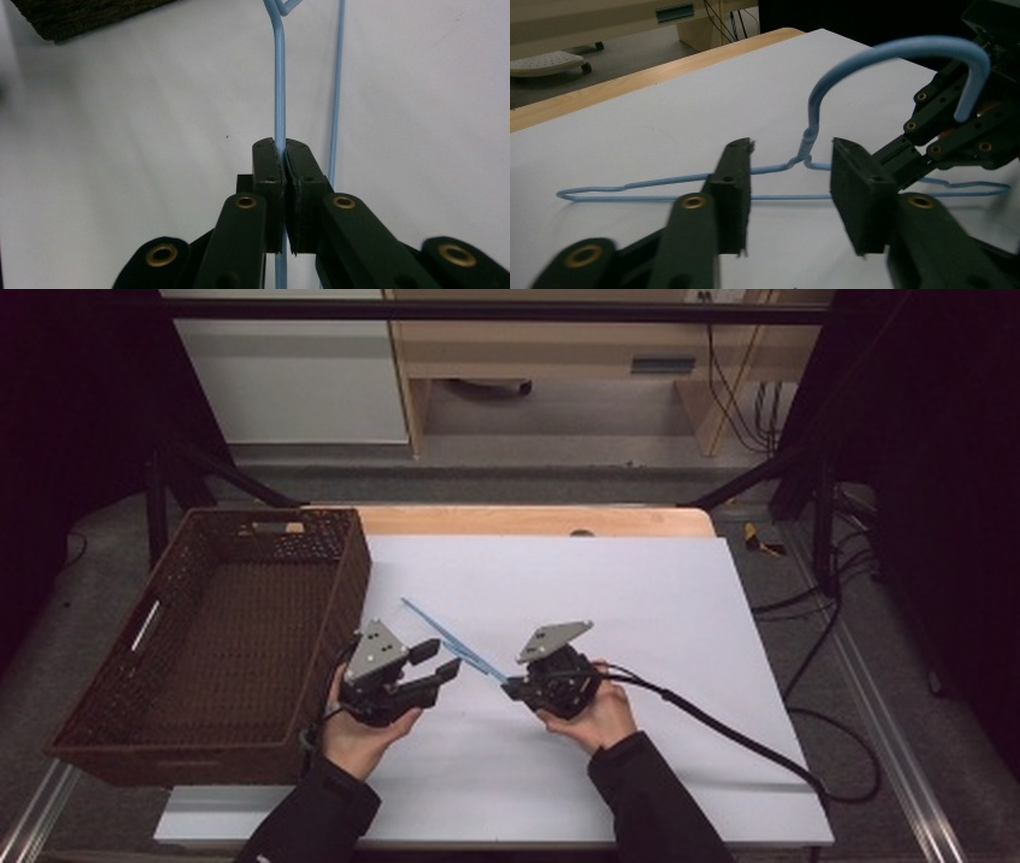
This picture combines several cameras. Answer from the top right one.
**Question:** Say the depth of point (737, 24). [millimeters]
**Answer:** 1678

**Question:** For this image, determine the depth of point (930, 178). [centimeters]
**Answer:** 27

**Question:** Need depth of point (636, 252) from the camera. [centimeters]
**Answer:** 7

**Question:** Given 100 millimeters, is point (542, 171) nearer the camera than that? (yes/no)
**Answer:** No

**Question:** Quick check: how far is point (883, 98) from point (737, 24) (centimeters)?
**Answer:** 151

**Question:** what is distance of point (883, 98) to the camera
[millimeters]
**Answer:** 385

